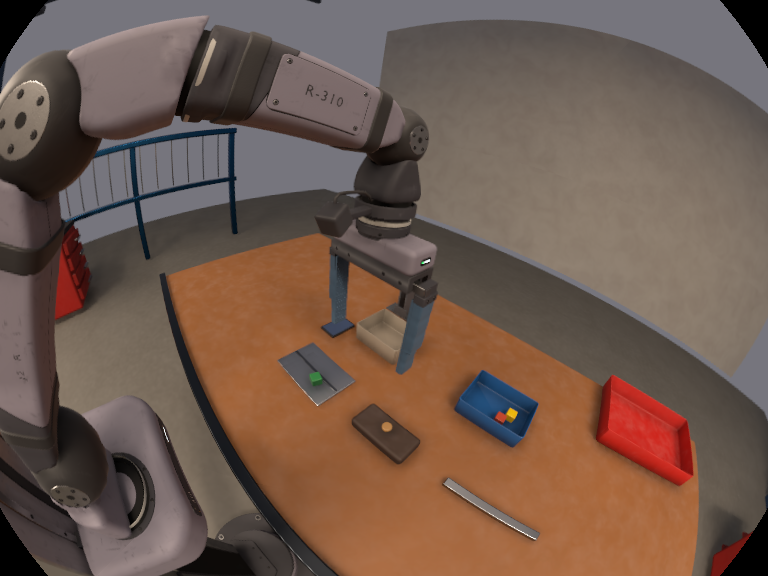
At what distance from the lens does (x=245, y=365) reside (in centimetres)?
60.8

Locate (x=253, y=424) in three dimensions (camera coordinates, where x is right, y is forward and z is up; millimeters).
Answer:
(-280, 473, -292)

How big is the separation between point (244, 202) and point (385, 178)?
6.102 meters

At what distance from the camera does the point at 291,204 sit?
205.37 inches

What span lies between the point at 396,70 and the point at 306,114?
21.210 feet

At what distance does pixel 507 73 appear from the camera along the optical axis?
10.519 feet

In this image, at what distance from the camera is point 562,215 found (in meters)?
3.568

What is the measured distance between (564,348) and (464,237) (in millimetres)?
2888

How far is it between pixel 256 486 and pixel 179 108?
53.6 centimetres

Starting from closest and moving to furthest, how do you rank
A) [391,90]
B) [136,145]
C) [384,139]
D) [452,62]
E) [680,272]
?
1. [384,139]
2. [136,145]
3. [680,272]
4. [452,62]
5. [391,90]

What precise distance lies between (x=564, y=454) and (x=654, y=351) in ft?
11.814

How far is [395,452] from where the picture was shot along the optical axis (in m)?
0.447

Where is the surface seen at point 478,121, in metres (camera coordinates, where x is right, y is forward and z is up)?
(1.704, 3.955, 3.003)

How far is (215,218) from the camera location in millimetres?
4127

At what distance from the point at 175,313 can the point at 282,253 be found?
0.587 meters

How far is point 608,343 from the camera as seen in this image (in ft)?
7.401

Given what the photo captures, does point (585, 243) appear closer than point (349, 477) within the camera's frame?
No

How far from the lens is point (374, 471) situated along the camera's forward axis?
1.414 ft

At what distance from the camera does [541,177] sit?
141.80 inches

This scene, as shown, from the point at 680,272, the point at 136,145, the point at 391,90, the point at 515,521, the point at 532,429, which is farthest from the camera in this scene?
the point at 391,90

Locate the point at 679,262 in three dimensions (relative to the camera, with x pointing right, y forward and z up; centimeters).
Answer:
(457.1, 226.7, 39.4)

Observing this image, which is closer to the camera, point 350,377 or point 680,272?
point 350,377

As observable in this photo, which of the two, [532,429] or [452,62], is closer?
[532,429]
